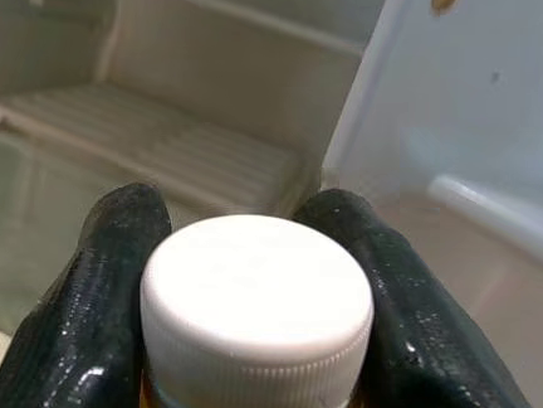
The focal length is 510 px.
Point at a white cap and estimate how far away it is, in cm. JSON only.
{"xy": [255, 306], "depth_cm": 5.9}
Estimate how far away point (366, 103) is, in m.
0.205
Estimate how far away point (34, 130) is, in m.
0.479
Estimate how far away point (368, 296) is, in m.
0.061
